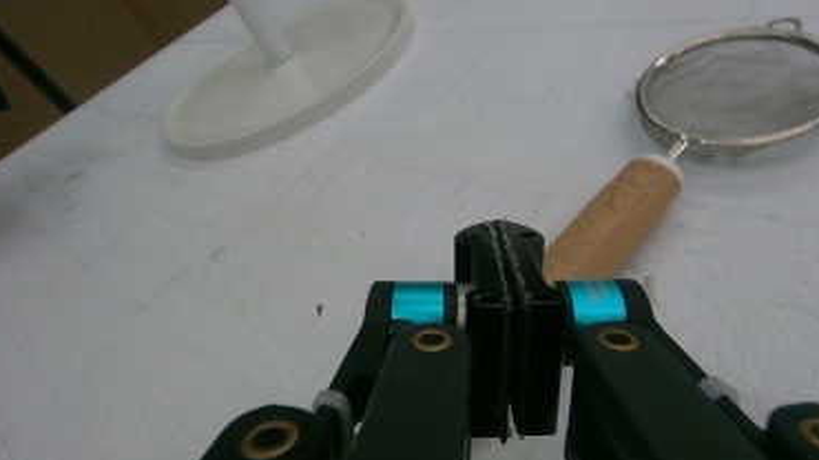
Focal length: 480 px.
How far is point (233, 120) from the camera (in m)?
0.318
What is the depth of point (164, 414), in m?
0.181
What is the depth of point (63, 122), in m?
0.507
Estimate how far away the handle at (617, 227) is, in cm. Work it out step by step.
Actual size ≈ 1.9 cm
Opposite edges: (591, 204), (637, 245)
Apparent size = √((637 - 591)² + (245 - 204)²) = 62 px
Distance = focal length × actual size / apparent size = 480 × 1.9 / 62 = 14.7 cm
